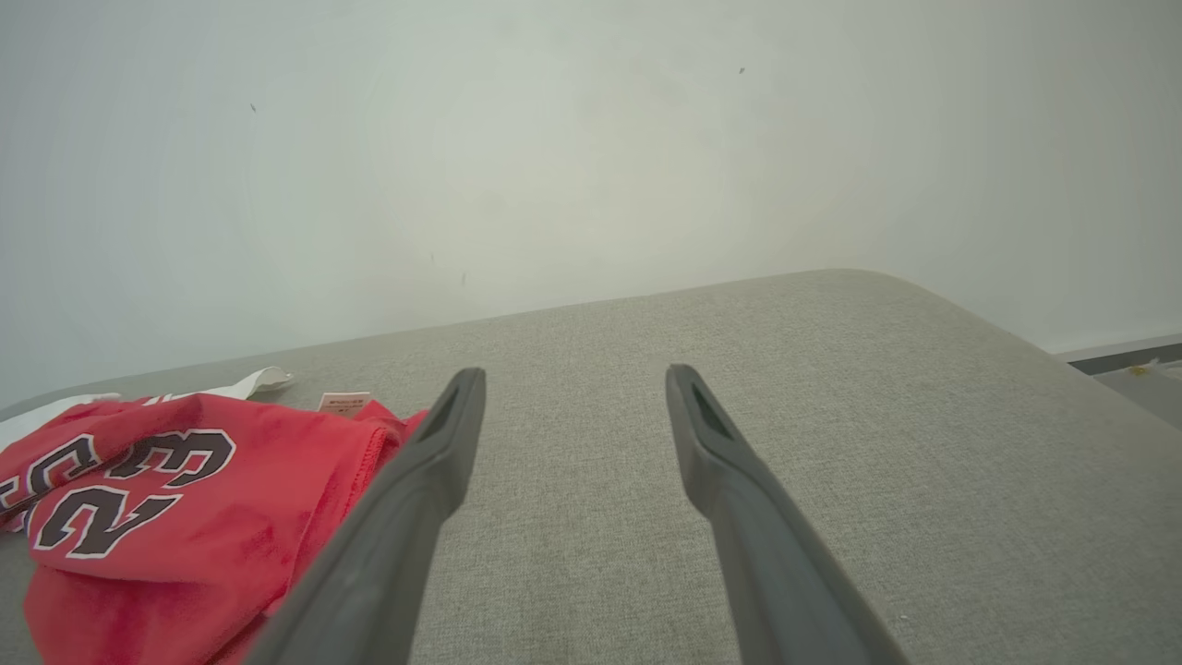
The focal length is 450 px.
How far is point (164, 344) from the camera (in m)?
0.623
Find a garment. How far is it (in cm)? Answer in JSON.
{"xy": [195, 490], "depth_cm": 22.4}
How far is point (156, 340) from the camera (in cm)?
62.0
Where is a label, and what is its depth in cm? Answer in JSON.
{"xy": [338, 403], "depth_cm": 26.3}
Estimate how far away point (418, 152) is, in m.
0.528
